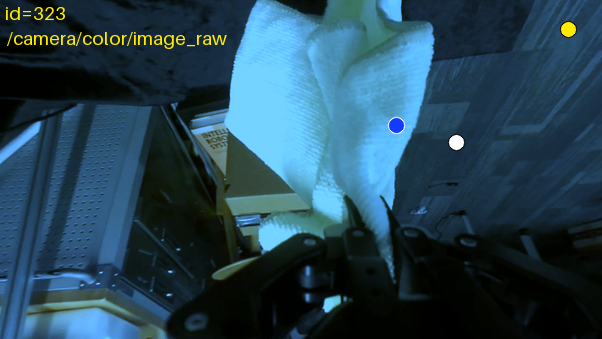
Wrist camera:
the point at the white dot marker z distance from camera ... 2.03m
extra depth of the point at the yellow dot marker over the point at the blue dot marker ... 1.31m
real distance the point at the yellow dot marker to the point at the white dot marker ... 0.75m
